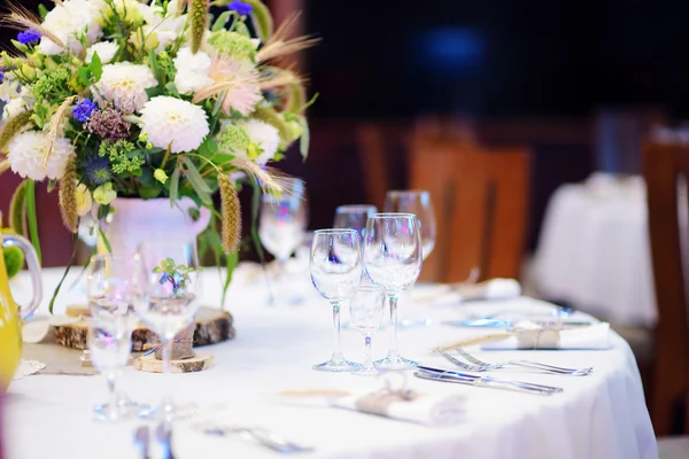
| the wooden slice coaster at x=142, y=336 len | 0.8 ft |
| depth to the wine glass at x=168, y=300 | 6.1 ft |
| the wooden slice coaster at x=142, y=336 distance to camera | 7.1 ft |
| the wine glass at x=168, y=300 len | 0.7 ft |
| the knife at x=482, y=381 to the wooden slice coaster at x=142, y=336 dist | 1.7 ft |
